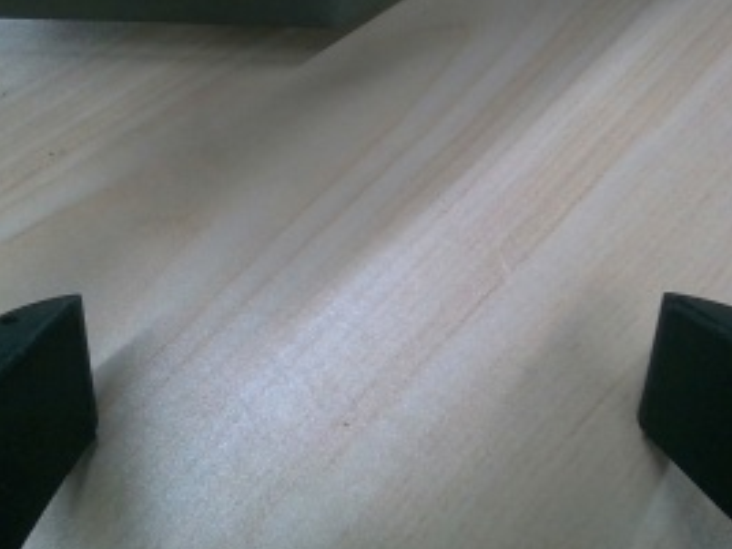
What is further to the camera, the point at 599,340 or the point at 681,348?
the point at 599,340

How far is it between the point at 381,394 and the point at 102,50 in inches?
4.20

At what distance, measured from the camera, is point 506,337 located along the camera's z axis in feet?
0.36

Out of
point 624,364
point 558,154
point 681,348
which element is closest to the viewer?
point 681,348

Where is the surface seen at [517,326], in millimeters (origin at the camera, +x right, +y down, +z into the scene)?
(27, 10, 111)

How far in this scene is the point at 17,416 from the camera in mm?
64

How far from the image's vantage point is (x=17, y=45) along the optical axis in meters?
0.14

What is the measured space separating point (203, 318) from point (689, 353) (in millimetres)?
76

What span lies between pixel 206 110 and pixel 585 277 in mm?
88

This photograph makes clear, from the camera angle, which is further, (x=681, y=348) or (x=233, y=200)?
(x=233, y=200)

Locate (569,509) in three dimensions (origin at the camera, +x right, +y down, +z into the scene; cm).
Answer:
(3.2, 3.7, 9.6)

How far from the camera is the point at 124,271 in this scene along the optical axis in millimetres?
110

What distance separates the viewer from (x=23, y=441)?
0.211 ft

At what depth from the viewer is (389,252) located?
11.7 cm

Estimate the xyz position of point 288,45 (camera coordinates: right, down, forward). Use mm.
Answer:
(-19, -56, 143)

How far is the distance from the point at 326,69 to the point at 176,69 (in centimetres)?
3.6

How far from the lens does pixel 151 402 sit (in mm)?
98

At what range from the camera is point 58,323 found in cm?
7.2

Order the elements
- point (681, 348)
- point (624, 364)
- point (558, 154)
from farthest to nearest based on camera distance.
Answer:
1. point (558, 154)
2. point (624, 364)
3. point (681, 348)

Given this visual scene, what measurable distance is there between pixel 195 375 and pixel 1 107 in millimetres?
81

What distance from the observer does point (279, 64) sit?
0.14 metres

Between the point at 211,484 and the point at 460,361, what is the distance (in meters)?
0.05
